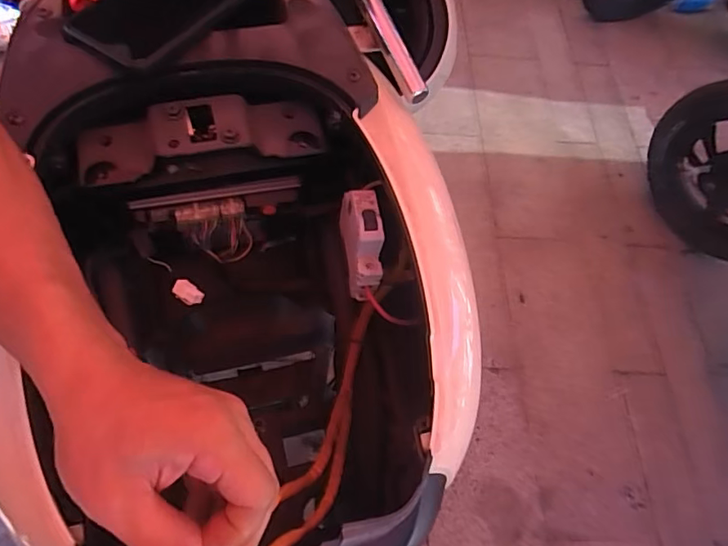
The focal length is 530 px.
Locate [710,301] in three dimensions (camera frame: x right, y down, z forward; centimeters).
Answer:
(70.5, 5.8, 112.1)

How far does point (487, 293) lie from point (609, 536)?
1.504ft

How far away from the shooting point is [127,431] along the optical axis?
0.229 m

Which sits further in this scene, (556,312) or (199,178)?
(556,312)

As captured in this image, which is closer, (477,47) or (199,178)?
(199,178)

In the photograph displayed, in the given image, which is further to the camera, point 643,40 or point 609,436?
point 643,40

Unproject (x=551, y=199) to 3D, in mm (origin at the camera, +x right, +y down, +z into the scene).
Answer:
(420, -164, 1215)

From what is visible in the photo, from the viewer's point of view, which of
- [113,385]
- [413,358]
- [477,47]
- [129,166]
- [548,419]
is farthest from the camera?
[477,47]

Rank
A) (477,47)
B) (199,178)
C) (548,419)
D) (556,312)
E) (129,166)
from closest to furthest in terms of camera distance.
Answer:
1. (129,166)
2. (199,178)
3. (548,419)
4. (556,312)
5. (477,47)

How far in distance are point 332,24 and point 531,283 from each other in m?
0.816

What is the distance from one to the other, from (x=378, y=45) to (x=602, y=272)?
2.829ft

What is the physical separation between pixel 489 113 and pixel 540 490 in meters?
0.860

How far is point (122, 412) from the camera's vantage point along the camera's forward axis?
23.2cm

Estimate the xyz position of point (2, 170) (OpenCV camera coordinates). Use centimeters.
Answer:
(-19.4, -5.5, 27.5)

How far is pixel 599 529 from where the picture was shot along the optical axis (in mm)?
888

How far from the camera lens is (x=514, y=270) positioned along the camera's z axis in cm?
111.4

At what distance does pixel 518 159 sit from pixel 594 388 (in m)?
0.552

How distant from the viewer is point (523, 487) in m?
0.905

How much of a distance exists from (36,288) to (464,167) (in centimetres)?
109.2

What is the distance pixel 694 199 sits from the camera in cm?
113.0

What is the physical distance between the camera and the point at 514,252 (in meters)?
1.138

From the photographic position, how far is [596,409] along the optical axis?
3.262ft

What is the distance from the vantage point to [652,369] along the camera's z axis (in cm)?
105.2
